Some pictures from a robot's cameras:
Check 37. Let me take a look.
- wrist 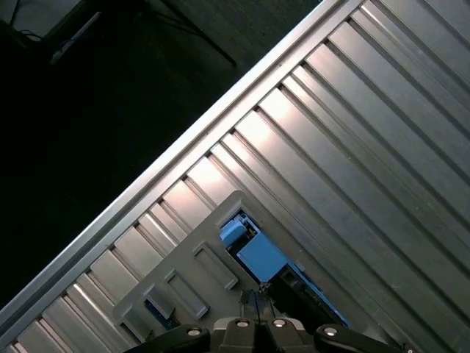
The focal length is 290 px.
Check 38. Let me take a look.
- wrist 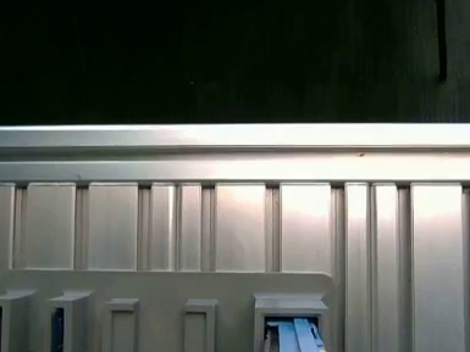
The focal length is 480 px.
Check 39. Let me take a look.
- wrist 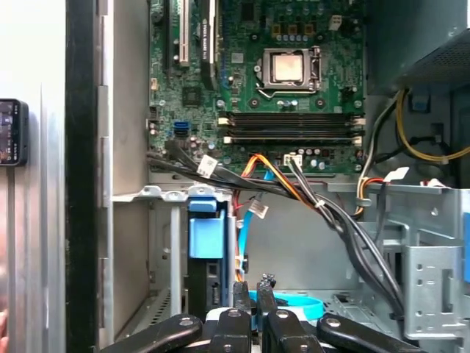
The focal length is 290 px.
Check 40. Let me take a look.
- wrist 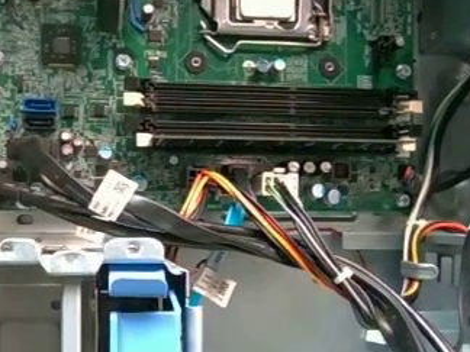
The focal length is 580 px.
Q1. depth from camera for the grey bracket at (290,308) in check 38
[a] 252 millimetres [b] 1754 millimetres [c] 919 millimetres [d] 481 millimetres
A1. [a]

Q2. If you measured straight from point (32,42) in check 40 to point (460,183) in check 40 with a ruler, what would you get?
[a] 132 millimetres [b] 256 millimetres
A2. [b]

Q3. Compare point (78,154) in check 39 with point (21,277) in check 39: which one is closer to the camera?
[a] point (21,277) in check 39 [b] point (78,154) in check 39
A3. [b]

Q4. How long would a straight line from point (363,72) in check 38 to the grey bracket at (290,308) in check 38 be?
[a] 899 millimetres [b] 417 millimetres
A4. [a]

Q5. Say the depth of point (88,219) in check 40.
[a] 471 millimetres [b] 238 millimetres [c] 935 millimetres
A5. [b]

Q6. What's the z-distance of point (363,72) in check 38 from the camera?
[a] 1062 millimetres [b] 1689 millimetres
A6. [a]

